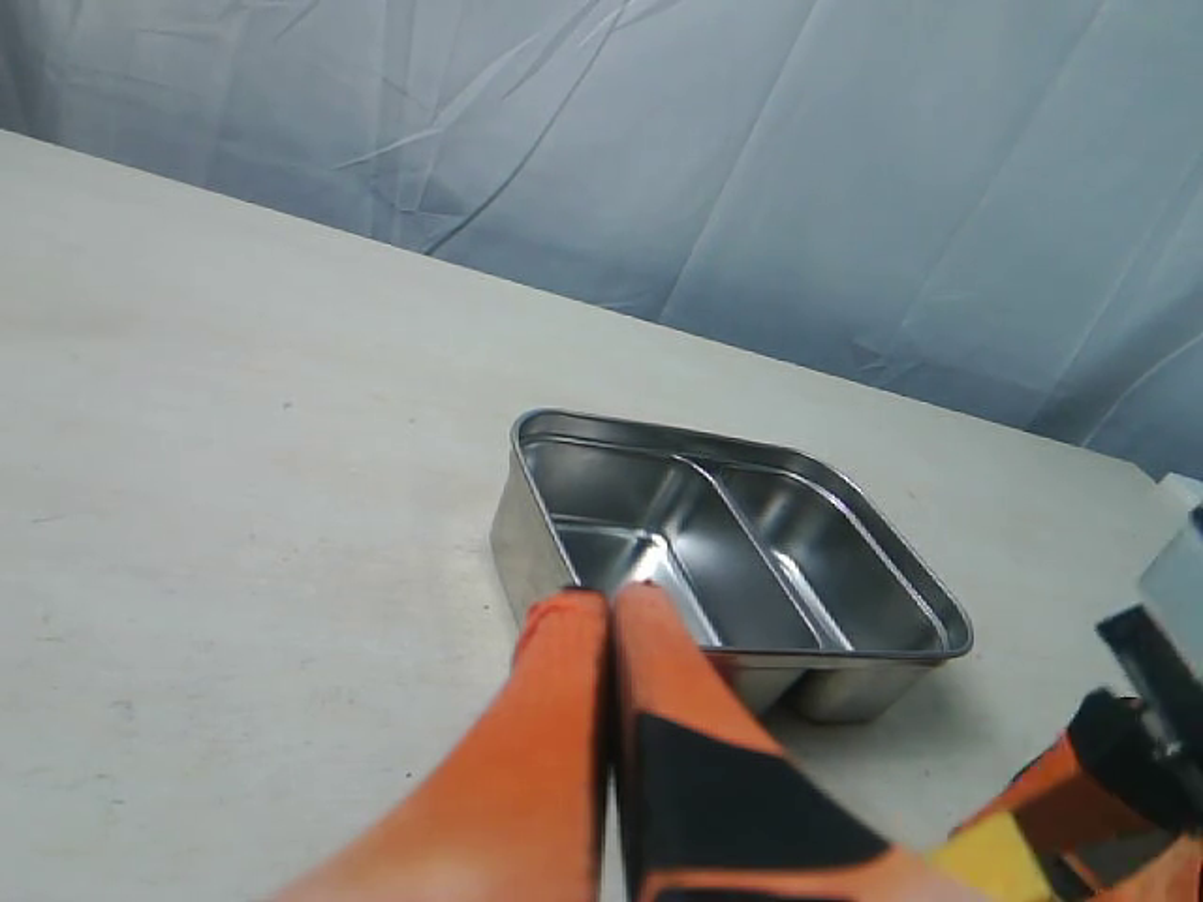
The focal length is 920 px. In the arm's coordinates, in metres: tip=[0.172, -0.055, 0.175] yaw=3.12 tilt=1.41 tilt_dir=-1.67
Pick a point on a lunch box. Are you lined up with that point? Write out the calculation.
Lunch box: at (515, 545)
Where the gripper would land if lowered straight down: below the picture
Error right in the picture ~ 0.044 m
Error up in the picture ~ 0.237 m
Picture right, in the arm's axes = (cos(yaw), sin(yaw)) = (cos(3.12), sin(3.12)) = (-1.000, 0.022)
Picture up, in the arm's axes = (-sin(yaw), cos(yaw)) = (-0.022, -1.000)
Move = error right * picture right + error up * picture up = 0.044 * (-1.000, 0.022) + 0.237 * (-0.022, -1.000) = (-0.049, -0.236) m
New position = tip + move = (0.172, -0.055) + (-0.049, -0.236) = (0.123, -0.291) m
Distance to move = sqrt((-0.049)**2 + (-0.236)**2) = 0.241 m
Lined up (within 0.02 m)? 0.241 >= 0.02, so no
